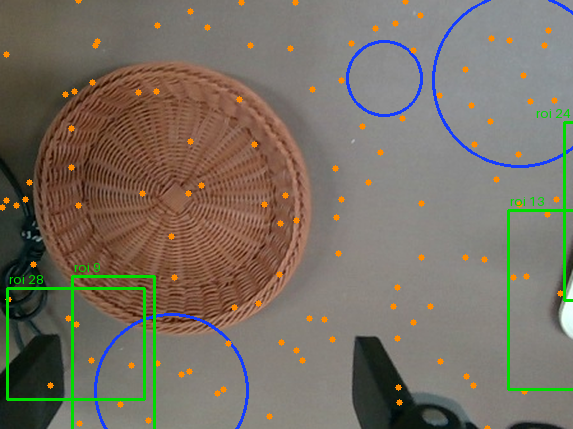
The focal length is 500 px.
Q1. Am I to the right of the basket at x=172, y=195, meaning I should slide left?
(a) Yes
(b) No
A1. a

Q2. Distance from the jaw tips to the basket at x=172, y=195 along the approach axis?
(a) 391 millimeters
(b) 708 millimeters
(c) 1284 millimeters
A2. a

